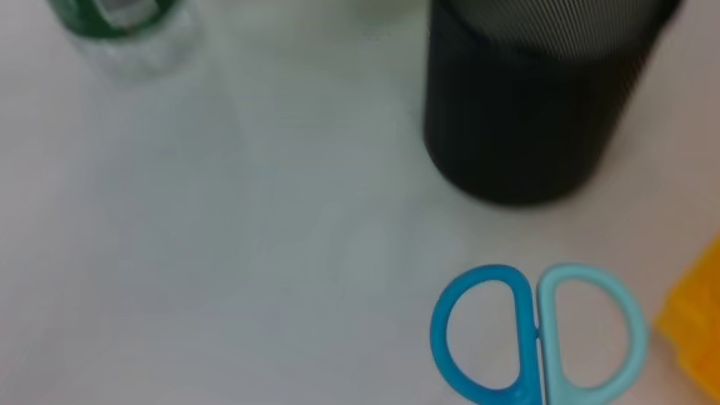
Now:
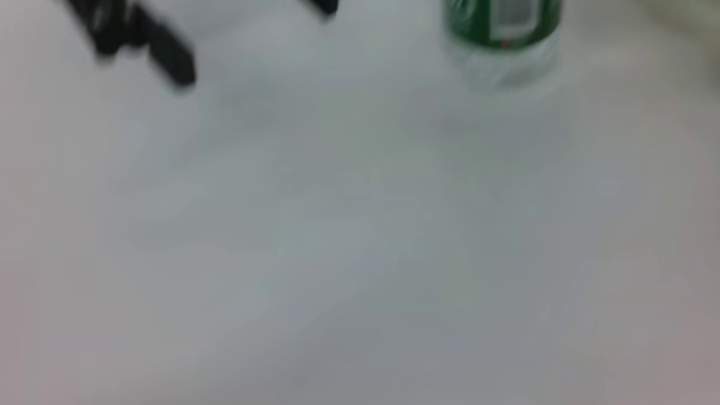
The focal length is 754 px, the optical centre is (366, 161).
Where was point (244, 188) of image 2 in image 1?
out of view
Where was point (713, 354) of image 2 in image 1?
[406, 296]
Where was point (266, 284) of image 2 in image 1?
out of view
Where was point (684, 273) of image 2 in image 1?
[366, 222]
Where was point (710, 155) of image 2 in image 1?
[369, 93]
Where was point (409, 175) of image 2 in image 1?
[64, 201]
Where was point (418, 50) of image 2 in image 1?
[46, 52]
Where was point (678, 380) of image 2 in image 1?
[379, 334]
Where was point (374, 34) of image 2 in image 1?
out of view
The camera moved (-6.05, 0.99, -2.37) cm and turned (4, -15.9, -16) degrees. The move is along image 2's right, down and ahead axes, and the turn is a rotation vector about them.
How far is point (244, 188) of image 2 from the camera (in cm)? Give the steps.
In image 1: out of view, so can't triangulate
Estimated depth ≈ 38.0 cm
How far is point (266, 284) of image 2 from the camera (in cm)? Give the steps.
In image 1: out of view, so can't triangulate
Estimated depth ≈ 34.7 cm
